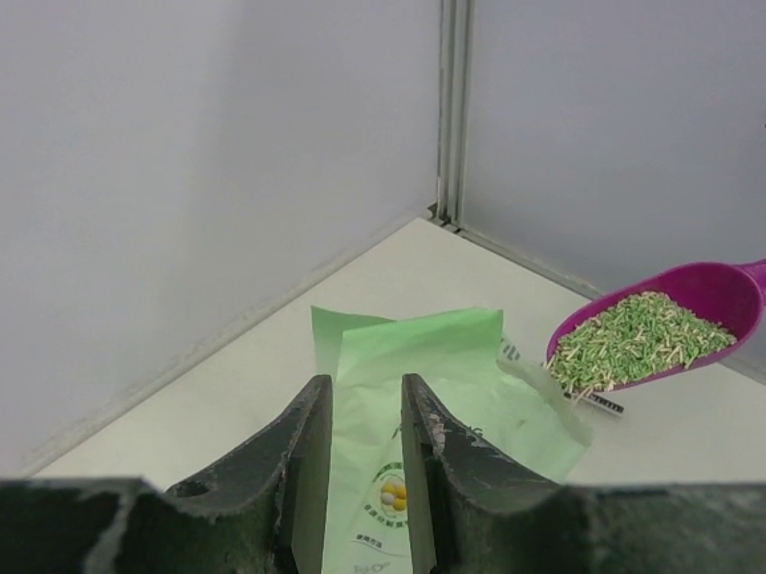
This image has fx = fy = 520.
[request] If someone blew on the magenta scoop at column 729, row 295 from the side facing the middle of the photo, which way would it drift in the image, left or right?
[reply] right
[request] If only the right half of the picture were blacked out, would the magenta scoop at column 729, row 295 be mostly blacked out too?
[reply] yes
